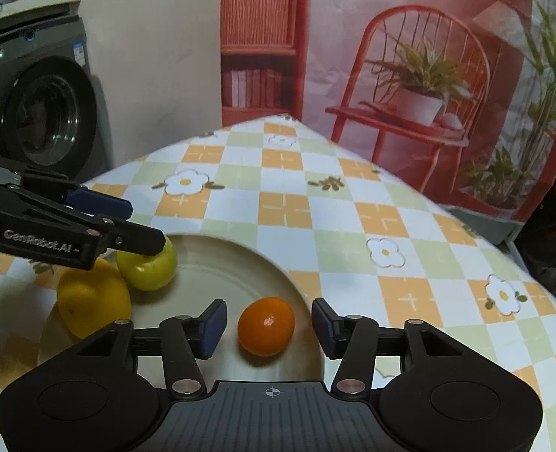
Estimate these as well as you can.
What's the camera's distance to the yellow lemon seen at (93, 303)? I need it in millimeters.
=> Roughly 140 millimeters.
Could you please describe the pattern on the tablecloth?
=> Checks with white flowers
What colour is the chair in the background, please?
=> Red
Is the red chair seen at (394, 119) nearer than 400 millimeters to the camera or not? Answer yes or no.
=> No
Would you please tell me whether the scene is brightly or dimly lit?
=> Brightly lit
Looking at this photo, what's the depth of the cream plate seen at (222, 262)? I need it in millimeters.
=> Looks like 217 millimeters.
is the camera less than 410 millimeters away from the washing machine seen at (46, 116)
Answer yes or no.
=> No
